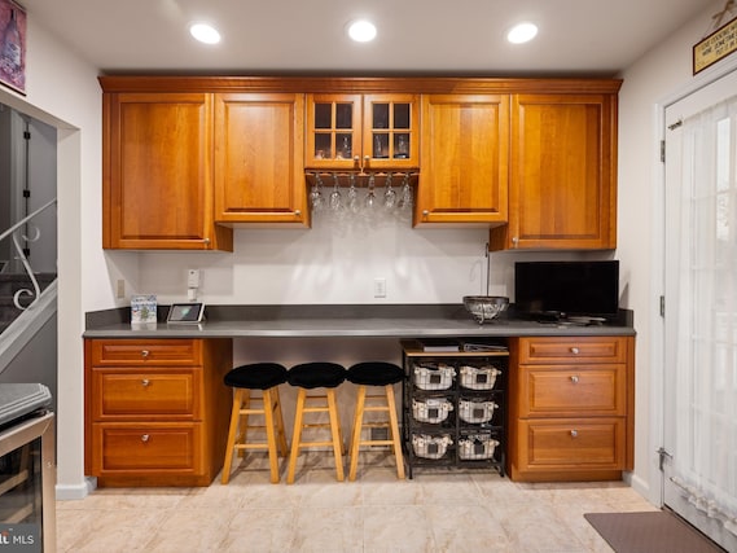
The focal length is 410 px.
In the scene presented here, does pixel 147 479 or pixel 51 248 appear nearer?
pixel 147 479

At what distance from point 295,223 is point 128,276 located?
3.98 ft

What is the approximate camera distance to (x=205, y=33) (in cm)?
214

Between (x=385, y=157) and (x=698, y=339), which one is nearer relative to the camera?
(x=698, y=339)

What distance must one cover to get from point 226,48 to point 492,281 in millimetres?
2223

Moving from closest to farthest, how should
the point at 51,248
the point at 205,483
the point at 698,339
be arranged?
the point at 698,339
the point at 205,483
the point at 51,248

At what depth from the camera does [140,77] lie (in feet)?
8.16

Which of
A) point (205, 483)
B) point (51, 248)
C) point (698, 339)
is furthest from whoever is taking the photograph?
point (51, 248)

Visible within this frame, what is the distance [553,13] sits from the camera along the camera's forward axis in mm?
2025

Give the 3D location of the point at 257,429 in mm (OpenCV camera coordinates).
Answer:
(-778, 1067, 2886)

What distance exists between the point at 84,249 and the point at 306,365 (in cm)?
143

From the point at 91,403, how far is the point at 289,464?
45.6 inches

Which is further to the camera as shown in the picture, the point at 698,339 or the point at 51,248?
the point at 51,248

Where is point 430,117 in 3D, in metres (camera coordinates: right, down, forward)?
(0.38, -0.97, 2.53)

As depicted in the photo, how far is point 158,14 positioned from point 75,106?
2.41 ft

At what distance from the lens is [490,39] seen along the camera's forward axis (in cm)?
223

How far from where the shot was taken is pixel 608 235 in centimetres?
259

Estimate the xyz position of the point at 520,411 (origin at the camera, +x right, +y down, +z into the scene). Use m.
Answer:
(0.87, 0.78, 2.40)

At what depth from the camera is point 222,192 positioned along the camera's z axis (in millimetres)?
2526

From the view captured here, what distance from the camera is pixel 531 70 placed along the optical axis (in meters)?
2.56

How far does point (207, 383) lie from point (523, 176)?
225cm

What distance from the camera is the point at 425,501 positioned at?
2.25m

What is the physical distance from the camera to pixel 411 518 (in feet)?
6.90
